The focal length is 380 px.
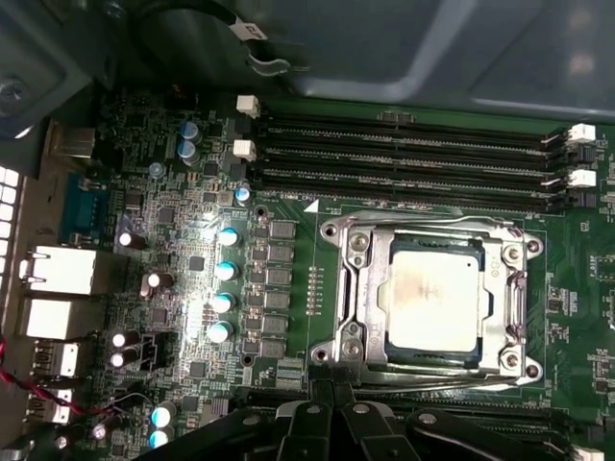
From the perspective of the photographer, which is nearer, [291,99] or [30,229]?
[30,229]

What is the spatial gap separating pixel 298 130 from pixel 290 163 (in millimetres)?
17

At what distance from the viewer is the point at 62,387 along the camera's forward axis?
149mm

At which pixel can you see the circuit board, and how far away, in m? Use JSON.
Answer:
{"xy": [289, 206], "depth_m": 0.174}

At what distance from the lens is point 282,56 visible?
0.516 ft

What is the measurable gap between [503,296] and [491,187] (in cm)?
5.0

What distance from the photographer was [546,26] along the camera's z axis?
0.407 feet

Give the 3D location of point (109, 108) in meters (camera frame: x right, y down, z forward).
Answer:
(-0.093, -0.060, 0.176)

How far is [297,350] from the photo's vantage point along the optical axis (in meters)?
0.17

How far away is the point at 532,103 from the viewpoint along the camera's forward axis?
0.17 metres

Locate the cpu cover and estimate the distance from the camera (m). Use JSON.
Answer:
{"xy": [365, 289], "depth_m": 0.165}

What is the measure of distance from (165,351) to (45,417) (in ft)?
0.16

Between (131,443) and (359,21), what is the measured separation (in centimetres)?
19.2

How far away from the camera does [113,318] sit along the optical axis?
0.548ft

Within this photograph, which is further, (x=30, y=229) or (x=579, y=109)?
(x=579, y=109)

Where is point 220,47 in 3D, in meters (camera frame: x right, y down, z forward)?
(-0.034, -0.075, 0.149)

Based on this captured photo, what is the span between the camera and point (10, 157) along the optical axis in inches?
5.15

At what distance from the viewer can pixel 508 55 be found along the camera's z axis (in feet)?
0.46
